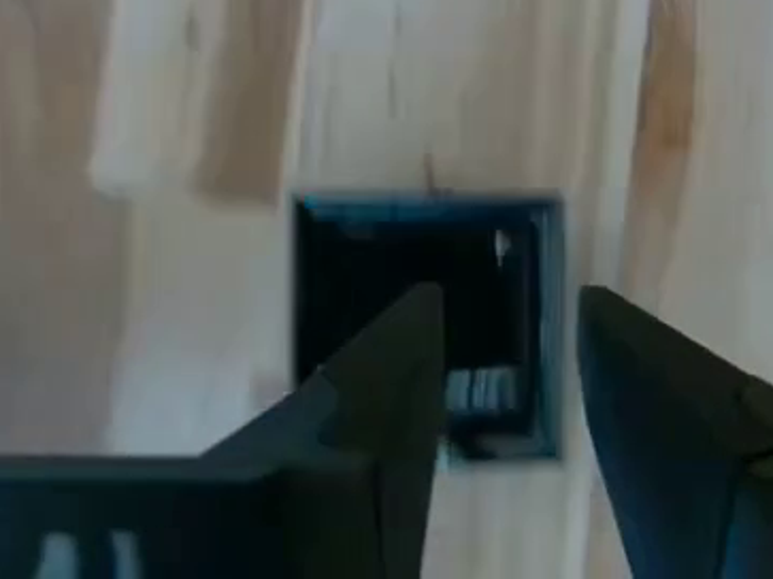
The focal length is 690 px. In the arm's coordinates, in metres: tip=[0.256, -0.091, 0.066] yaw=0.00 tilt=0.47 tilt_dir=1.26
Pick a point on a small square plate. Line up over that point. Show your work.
Small square plate: pixel (377, 273)
Going straight down, the gripper lands at: (467, 309)
Offset right in the picture ≈ -0.021 m
Offset up in the picture ≈ 0.009 m
Picture right, in the arm's axes = (cos(yaw), sin(yaw)) = (cos(0.00), sin(0.00)) = (1.000, 0.000)
Picture up, in the arm's axes = (-sin(yaw), cos(yaw)) = (0.000, 1.000)
Move = offset right * picture right + offset up * picture up = -0.021 * (1.000, 0.000) + 0.009 * (0.000, 1.000) = (-0.021, 0.009) m
Target = tip + move = (0.256, -0.091) + (-0.021, 0.009) = (0.235, -0.082) m
Distance to move = sqrt((-0.021)^2 + 0.009^2) = 0.023 m
Lined up to begin with (within 0.02 m)? 0.023 >= 0.02, so no
